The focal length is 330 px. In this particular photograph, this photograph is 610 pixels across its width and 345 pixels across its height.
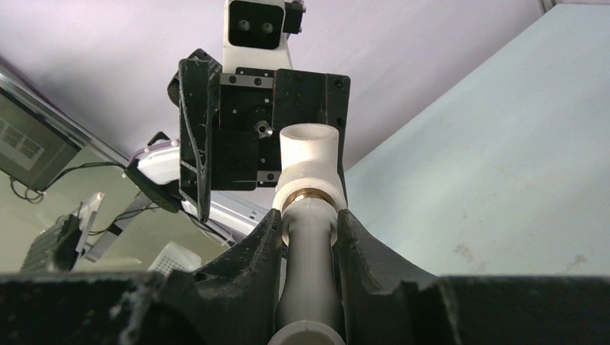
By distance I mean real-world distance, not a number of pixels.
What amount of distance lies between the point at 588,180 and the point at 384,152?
0.420 meters

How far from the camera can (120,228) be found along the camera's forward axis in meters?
0.807

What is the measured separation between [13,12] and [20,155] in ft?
0.902

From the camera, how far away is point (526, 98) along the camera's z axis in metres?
0.625

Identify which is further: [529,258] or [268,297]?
[529,258]

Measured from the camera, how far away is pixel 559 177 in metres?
0.482

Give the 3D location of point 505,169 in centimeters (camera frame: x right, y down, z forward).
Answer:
(34.6, -0.5, 55.2)

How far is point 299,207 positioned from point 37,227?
3.490 ft

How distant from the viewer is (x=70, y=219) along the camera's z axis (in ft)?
2.257

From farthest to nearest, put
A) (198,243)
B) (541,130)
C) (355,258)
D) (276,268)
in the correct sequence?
1. (198,243)
2. (541,130)
3. (276,268)
4. (355,258)

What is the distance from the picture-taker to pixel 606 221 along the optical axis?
404mm

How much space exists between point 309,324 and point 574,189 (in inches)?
21.14

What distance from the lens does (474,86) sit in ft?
2.461

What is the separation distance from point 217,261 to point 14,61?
84.1 cm

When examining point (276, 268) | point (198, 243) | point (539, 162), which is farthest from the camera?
point (198, 243)

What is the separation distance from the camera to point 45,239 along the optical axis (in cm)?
73.8

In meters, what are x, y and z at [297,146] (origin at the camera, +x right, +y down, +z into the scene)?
(-0.004, -0.014, 0.176)

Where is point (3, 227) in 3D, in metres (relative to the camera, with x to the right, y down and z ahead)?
(-0.846, 0.155, 0.922)

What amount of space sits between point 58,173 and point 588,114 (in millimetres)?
1006

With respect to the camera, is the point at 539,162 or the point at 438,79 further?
the point at 438,79

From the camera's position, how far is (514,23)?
800 millimetres

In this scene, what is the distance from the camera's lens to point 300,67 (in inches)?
30.13
